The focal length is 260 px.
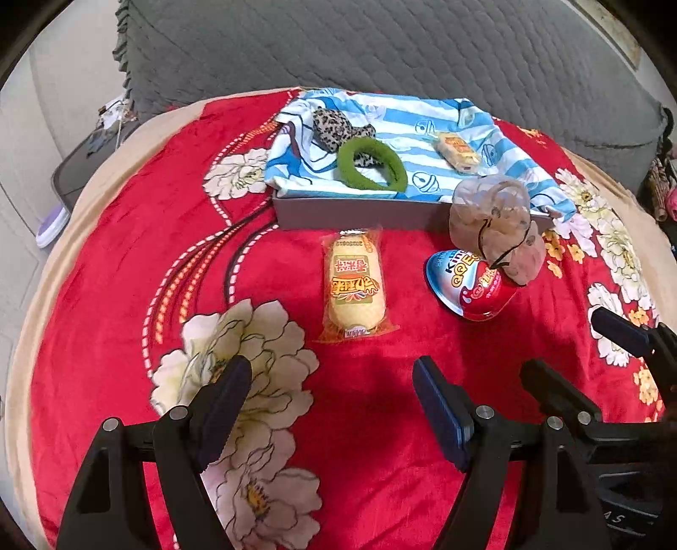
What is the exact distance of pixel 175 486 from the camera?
0.04 meters

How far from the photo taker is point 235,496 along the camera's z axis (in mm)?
118

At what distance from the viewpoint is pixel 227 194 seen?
9.77 inches

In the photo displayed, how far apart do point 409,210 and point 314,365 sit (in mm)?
157

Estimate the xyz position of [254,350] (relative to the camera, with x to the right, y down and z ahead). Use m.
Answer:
(-0.057, 0.044, 0.176)

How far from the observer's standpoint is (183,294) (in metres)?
0.19

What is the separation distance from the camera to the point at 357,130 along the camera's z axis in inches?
11.71

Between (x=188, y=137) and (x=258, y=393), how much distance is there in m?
0.41

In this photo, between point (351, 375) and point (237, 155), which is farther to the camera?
point (237, 155)

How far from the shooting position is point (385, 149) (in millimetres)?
255

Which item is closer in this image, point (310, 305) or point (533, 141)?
point (310, 305)

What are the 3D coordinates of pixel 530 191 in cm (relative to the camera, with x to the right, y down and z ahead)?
(24.5, -12.1, 24.2)

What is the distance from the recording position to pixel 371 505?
11.9cm

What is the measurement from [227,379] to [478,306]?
17.7cm

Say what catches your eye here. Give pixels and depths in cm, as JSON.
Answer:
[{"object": "snack cake wrapper", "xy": [354, 284], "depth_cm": 18.9}, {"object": "blue-and-red egg pack", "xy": [470, 284], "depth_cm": 17.7}]

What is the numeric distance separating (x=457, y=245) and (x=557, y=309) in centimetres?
13.4

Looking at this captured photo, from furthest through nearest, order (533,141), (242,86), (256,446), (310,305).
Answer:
(242,86), (533,141), (310,305), (256,446)

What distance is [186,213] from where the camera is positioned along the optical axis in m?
0.23
